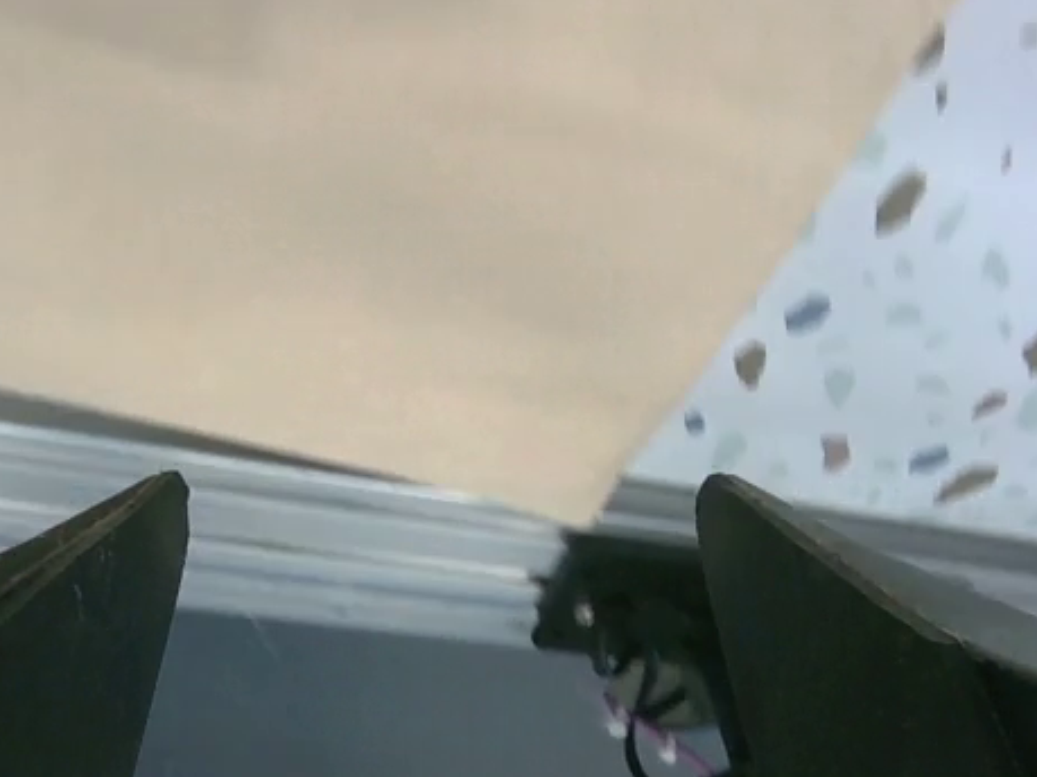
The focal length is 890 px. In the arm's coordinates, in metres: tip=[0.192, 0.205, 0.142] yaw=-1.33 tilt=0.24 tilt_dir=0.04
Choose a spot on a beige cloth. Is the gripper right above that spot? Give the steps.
Beige cloth: at (378, 150)
Going straight down, the gripper lands at: (421, 172)
Gap right in the picture ~ -0.013 m
Gap up in the picture ~ 0.007 m
Picture right, in the arm's axes = (cos(yaw), sin(yaw)) = (cos(-1.33), sin(-1.33)) = (0.238, -0.971)
Picture up, in the arm's axes = (-sin(yaw), cos(yaw)) = (0.971, 0.238)
Move = gap right * picture right + gap up * picture up = -0.013 * (0.238, -0.971) + 0.007 * (0.971, 0.238) = (0.004, 0.014) m
Goal = tip + move = (0.192, 0.205) + (0.004, 0.014) = (0.196, 0.219) m
Length of the move = sqrt(0.004**2 + 0.014**2) = 0.015 m
Lined up (within 0.02 m)? 0.015 < 0.02, so yes
